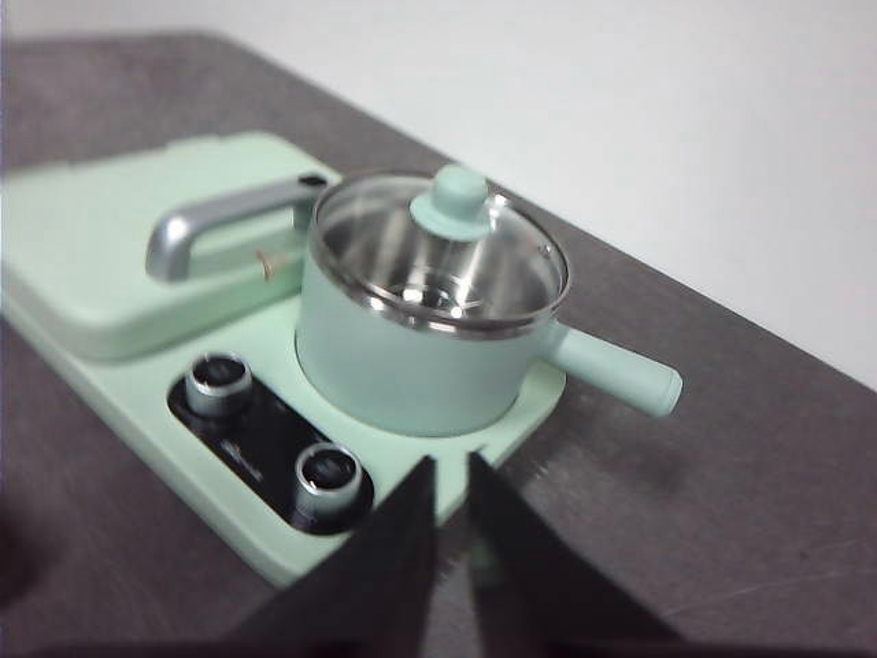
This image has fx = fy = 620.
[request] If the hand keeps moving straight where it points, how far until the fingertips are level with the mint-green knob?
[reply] ~236mm.
